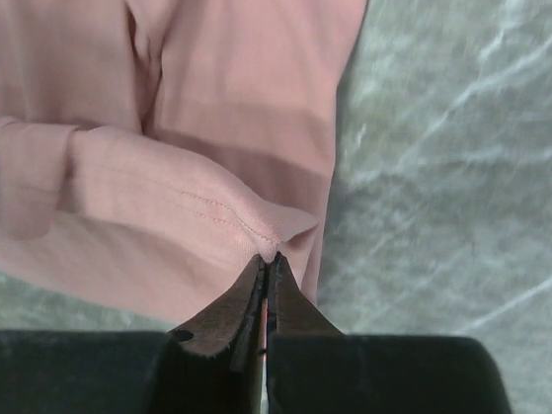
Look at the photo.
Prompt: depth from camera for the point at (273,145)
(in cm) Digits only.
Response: 20.7

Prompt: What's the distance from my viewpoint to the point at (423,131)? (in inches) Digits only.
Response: 7.7

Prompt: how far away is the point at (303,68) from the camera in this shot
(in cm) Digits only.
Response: 18.9

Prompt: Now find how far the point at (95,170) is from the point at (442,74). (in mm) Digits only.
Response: 173

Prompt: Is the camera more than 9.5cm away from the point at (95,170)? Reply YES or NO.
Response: YES

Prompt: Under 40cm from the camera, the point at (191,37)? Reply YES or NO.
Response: YES

